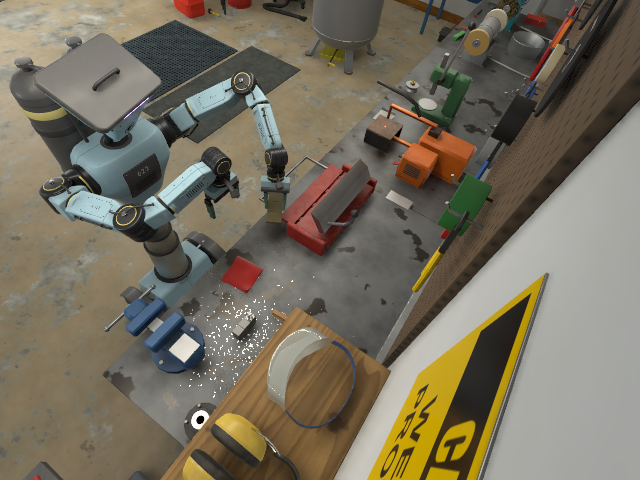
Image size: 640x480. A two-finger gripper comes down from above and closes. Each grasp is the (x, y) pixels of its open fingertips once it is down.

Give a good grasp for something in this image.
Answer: [[226, 458], [254, 417]]

